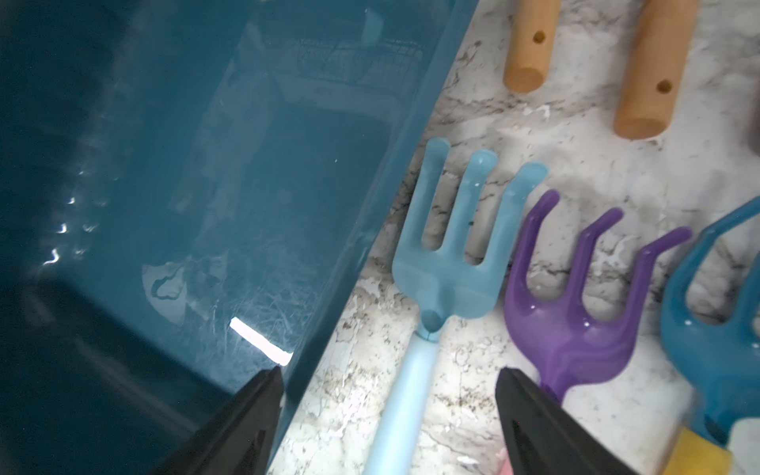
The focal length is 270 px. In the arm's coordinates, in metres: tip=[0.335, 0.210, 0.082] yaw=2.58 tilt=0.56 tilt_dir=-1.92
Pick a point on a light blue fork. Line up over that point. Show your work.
Light blue fork: pixel (452, 287)
Spot straight below the gripper: (398, 331)
Gap right in the picture ≈ 0.032 m
Gap up in the picture ≈ 0.027 m
Picture right, in the arm's axes = (cos(yaw), sin(yaw)) = (cos(2.58), sin(2.58)) = (-0.846, 0.533)
Picture up, in the arm's axes = (-sin(yaw), cos(yaw)) = (-0.533, -0.846)
Move = gap right · picture right + gap up · picture up = 0.032 · (-0.846, 0.533) + 0.027 · (-0.533, -0.846) = (-0.041, -0.006) m
Goal = tip + move = (0.335, 0.210) + (-0.041, -0.006) = (0.294, 0.204) m
Distance to move = √((-0.041)² + (-0.006)²) = 0.041 m
Lined up already (within 0.02 m)? 0.041 ≥ 0.02, so no
